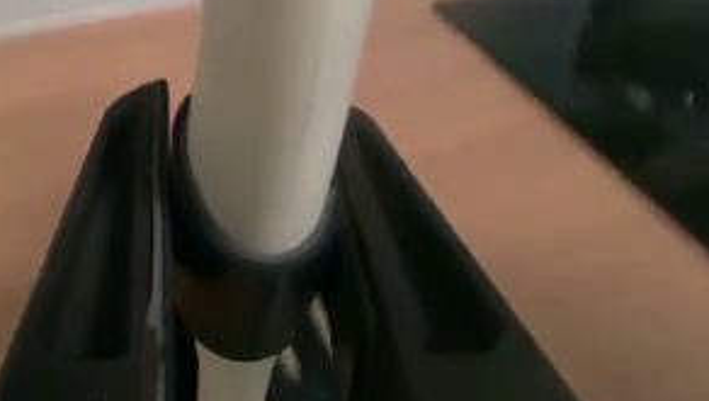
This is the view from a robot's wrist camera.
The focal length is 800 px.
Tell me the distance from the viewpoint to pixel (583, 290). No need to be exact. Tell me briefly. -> 47 cm or so.
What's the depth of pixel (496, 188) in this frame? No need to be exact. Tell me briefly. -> Somewhere near 50 cm.
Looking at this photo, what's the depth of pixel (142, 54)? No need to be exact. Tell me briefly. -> Looks like 62 cm.
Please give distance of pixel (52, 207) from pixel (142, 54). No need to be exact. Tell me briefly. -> Roughly 19 cm.
